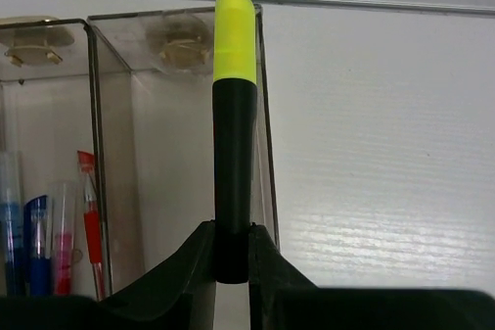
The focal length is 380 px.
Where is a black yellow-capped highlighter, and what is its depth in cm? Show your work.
Location: (235, 90)
Opposite edges: (214, 138), (252, 138)
Size in pixels = 252 - 214 = 38 px
True size ≈ 1.3 cm
Distance = focal length * true size / size in pixels = 380 * 1.3 / 38 = 13.0 cm
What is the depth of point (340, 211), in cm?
23.2
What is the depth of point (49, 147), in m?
0.231
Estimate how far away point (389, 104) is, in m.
0.236
